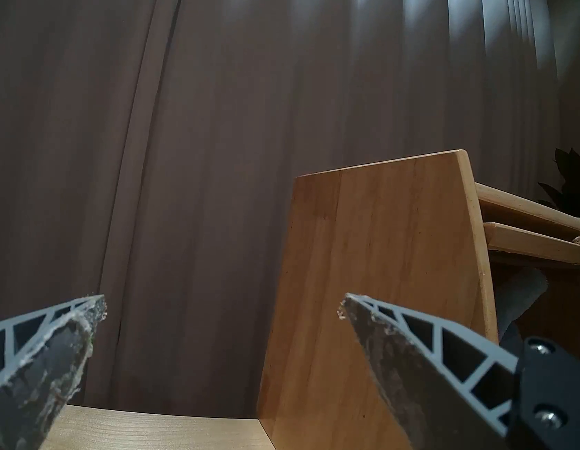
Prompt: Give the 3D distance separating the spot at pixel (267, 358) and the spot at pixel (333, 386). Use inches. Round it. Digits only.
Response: 7

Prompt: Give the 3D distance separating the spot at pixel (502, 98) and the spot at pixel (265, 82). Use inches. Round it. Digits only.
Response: 42

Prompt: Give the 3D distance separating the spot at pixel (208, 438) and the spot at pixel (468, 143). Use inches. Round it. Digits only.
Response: 55

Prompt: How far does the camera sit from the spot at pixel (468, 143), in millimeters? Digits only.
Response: 1371

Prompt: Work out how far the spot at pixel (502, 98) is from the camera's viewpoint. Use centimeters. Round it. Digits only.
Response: 145

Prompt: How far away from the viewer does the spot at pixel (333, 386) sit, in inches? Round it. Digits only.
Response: 14

